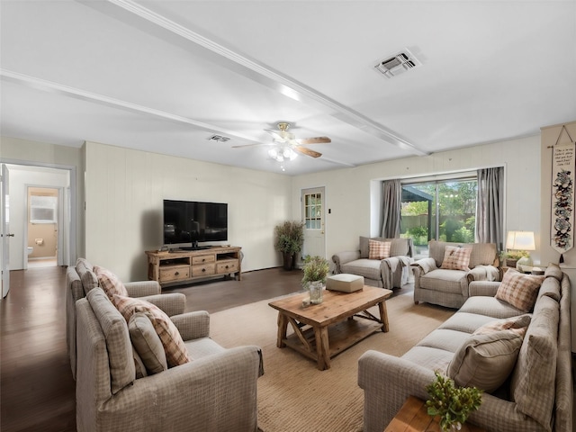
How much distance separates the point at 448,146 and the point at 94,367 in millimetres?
5217

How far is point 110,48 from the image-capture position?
1995mm

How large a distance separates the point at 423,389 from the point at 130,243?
194 inches

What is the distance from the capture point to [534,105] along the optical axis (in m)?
2.93

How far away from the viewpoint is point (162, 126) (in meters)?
3.67

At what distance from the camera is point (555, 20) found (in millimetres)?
1688

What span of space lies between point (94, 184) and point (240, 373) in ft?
14.1

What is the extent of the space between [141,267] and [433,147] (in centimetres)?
555

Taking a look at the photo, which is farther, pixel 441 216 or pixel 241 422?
pixel 441 216

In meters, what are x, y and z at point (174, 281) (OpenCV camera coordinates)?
(-2.04, 1.17, 4.89)

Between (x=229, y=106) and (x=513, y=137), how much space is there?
4.12 meters

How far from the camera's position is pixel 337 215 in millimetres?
6539

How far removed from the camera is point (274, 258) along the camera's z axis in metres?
7.14

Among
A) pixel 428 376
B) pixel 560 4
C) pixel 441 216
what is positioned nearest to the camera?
pixel 428 376

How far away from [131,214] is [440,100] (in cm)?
492

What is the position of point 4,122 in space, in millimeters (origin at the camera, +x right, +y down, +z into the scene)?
(-3654, -1199, 3520)

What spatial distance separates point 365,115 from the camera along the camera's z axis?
3213 millimetres

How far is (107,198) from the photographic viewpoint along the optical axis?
179 inches

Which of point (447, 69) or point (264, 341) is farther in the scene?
point (264, 341)

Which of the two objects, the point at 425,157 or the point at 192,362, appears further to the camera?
the point at 425,157

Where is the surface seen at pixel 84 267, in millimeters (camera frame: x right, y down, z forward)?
(-1761, 447, 2363)

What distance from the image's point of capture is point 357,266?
4.95 m

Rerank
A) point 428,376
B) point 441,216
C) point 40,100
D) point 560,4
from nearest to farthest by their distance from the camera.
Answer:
point 428,376
point 560,4
point 40,100
point 441,216
